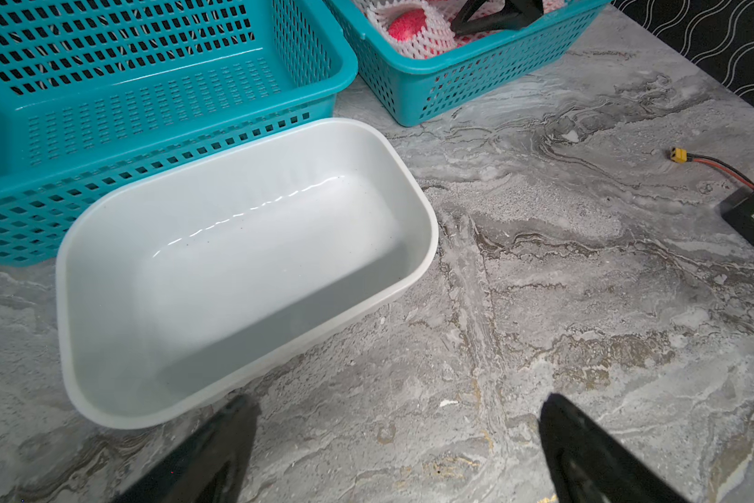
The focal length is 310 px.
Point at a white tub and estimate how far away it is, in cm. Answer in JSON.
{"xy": [226, 260], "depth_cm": 27.3}
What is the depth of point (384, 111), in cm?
37.6
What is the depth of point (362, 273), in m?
0.279
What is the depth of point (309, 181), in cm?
30.4
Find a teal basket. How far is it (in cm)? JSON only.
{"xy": [125, 77], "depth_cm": 35.7}
